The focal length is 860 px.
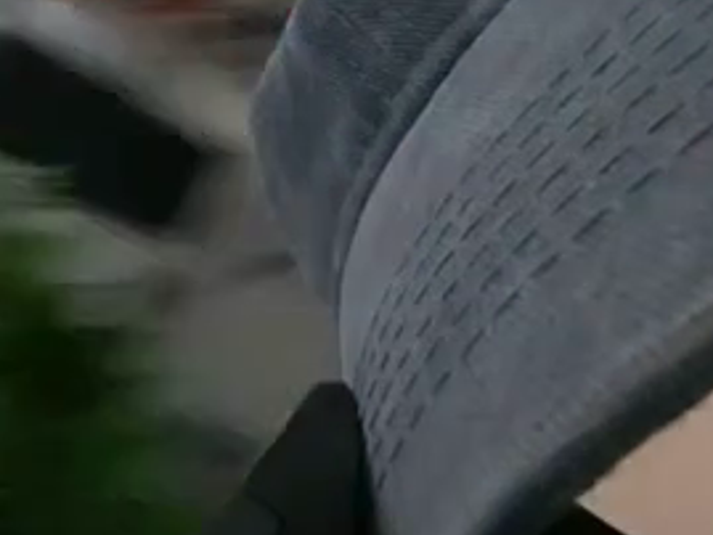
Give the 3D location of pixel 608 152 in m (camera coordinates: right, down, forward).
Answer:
(0.022, -0.010, 0.079)

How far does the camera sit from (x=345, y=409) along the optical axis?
0.315ft

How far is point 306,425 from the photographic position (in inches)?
3.59

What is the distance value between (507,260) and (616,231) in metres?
0.011

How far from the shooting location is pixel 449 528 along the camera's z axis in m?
0.071

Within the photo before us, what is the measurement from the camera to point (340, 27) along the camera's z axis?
0.122 metres

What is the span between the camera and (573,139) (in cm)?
8.3

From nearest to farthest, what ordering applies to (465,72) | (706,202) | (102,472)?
(706,202)
(465,72)
(102,472)

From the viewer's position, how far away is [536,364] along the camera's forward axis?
74mm

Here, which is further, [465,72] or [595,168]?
[465,72]

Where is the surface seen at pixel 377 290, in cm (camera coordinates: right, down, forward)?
(0.2, 0.3, 10.0)

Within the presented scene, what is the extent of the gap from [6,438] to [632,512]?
1.171ft

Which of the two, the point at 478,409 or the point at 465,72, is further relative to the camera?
the point at 465,72

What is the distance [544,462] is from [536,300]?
0.015 metres

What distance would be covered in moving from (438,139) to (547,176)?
0.75 inches

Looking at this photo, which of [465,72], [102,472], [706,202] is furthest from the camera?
[102,472]

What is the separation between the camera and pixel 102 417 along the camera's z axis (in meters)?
0.317

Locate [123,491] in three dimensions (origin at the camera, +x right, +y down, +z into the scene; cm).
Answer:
(-8.7, 8.4, 31.3)

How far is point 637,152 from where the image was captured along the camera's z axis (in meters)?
0.077

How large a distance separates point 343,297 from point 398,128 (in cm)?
2.3

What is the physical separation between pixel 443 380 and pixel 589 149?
0.083ft

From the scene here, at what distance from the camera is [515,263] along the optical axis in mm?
81

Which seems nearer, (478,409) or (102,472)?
(478,409)
